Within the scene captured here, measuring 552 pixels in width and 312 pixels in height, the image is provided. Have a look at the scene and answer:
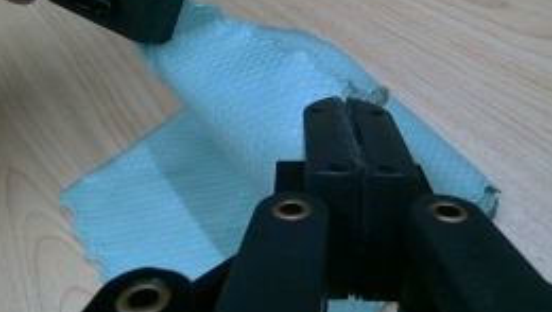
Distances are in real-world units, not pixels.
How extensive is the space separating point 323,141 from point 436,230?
0.029 metres

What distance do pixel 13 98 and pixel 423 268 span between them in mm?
250

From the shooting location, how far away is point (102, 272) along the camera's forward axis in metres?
0.181

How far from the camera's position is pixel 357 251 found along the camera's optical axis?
0.081m

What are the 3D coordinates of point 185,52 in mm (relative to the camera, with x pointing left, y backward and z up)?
(30, -153, 35)

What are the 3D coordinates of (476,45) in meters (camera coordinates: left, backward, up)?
(-0.091, -0.200, 0.050)

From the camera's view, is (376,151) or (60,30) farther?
(60,30)

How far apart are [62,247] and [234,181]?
2.90 inches

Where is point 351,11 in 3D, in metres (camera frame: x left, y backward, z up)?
(-0.039, -0.230, 0.074)

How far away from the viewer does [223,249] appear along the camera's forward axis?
174 millimetres

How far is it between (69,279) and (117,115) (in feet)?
0.259

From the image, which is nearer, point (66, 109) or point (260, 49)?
point (260, 49)

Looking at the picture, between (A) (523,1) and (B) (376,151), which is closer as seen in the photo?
(B) (376,151)

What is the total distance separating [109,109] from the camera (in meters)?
0.231

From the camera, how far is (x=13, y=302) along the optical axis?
0.605ft

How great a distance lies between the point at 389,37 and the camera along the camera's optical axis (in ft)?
0.704

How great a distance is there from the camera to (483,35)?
0.665 feet

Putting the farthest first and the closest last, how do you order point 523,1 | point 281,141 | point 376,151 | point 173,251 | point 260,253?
1. point 523,1
2. point 173,251
3. point 281,141
4. point 376,151
5. point 260,253

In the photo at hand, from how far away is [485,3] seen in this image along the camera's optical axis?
0.213m

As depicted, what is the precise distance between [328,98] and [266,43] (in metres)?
0.039

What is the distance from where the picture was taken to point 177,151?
20.3cm

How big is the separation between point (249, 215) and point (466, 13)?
140 mm

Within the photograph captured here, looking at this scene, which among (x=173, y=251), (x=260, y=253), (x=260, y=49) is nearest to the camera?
(x=260, y=253)
